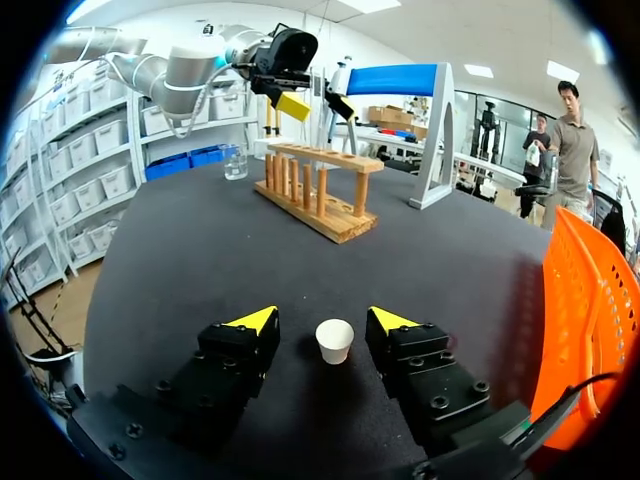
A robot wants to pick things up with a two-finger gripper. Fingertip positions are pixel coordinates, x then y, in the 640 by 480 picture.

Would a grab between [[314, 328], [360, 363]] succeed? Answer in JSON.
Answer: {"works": true}

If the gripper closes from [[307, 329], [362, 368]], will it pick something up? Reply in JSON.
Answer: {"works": true}

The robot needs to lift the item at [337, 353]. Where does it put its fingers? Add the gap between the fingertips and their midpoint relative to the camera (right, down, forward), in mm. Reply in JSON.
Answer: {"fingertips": [[300, 345], [367, 350]], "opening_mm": 42, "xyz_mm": [6, 71, 117]}

